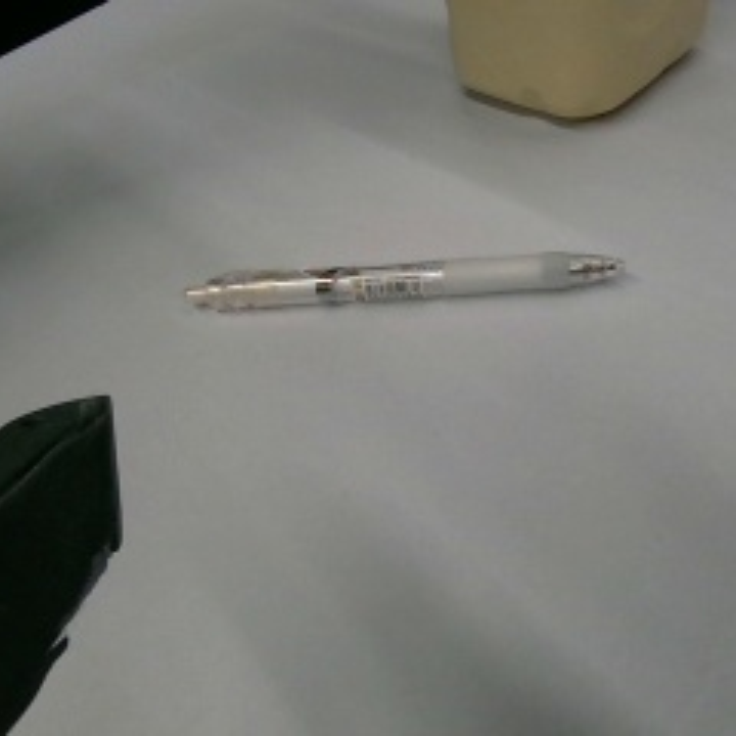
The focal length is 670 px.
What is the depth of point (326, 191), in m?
0.269
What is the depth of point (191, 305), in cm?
24.8
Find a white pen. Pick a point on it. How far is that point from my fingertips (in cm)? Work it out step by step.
Where the fingertips would meet: at (419, 406), depth: about 11.2 cm
White pen: at (464, 277), depth: about 21.0 cm
Forward = object depth - fingertip depth = 21.0 - 11.2 = 9.8 cm
Right of the fingertips: about 2.2 cm
Down from the fingertips: about -3.5 cm
Total distance = sqrt(forward^2 + right^2 + down^2) = sqrt(9.8^2 + 2.2^2 + (-3.5)^2) = 10.6 cm
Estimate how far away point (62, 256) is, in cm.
29.2
